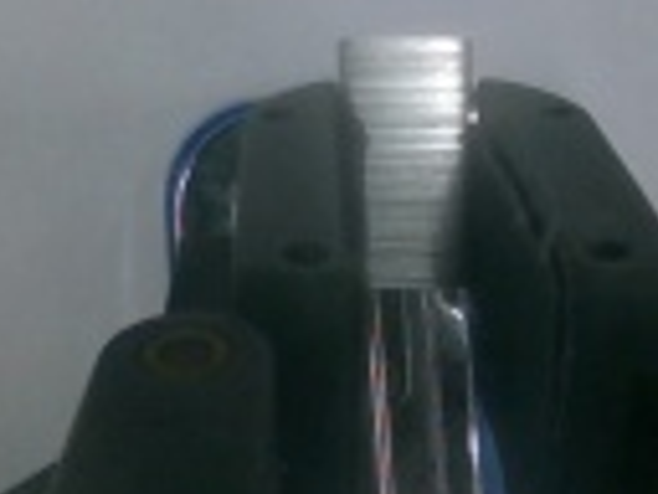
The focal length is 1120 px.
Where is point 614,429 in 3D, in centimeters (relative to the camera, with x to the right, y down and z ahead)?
(1.9, 1.2, 7.8)

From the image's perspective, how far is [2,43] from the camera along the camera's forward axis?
0.569 ft

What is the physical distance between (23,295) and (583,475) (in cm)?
11.2

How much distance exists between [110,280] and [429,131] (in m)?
0.08

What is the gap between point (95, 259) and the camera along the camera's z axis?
0.17 metres

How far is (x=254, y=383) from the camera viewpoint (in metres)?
0.07

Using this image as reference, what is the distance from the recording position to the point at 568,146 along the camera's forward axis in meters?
0.09

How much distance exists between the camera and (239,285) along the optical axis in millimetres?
79

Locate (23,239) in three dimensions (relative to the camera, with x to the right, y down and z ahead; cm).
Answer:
(-4.7, -0.1, 17.1)

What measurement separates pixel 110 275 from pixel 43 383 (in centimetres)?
1.9

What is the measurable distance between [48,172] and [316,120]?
3.23 inches

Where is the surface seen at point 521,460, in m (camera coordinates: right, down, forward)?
(0.014, 0.016, 0.086)

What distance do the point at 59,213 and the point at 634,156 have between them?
88 millimetres

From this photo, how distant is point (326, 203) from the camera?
86mm

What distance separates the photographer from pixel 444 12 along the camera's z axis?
173 mm

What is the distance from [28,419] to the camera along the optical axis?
0.17 m

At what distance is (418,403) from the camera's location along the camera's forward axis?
114 millimetres
